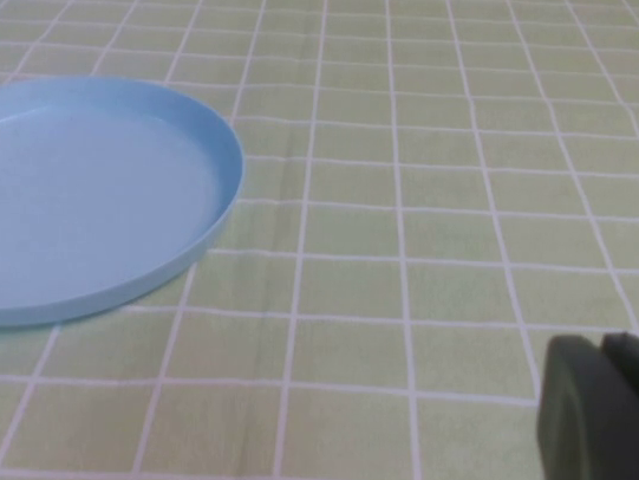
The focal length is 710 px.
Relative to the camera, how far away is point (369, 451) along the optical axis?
0.267 metres

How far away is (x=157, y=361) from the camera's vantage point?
296 mm

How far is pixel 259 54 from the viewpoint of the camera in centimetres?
50.9

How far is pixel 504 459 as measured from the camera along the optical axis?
0.266 meters

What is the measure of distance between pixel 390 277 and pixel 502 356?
0.065 meters

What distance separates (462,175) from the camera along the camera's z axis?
406mm

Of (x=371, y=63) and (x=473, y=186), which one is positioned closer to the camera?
(x=473, y=186)

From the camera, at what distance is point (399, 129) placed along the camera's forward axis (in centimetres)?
44.1

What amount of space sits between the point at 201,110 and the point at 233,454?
21.9cm

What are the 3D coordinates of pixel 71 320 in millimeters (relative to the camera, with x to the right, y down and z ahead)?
(-107, 35, 311)

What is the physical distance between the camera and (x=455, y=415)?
28.0 centimetres

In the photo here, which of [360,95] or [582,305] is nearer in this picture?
[582,305]

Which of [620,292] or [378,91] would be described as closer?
[620,292]

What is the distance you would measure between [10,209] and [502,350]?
0.814 feet

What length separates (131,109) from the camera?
432 mm

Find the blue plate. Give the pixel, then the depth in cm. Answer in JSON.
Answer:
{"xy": [71, 194], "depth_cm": 37.4}

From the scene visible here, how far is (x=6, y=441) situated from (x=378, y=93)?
309mm

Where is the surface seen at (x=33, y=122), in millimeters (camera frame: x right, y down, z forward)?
(-166, -68, 425)
